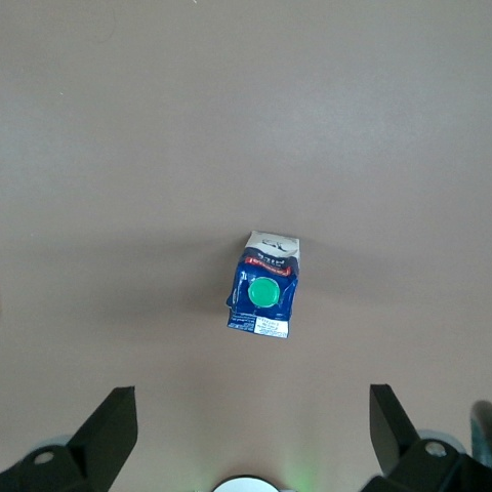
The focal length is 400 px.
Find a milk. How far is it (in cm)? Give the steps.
Pixel: (268, 292)
Endpoints: (234, 278), (295, 289)
Size in pixels = sqrt((295 - 234)^2 + (289 - 278)^2) = 62 px
Physical size: about 7.0 cm
Depth = focal length * physical size / size in pixels = 400 * 7.0 / 62 = 45.2 cm
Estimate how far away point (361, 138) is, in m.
0.600
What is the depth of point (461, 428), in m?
0.690
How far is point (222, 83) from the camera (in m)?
0.587
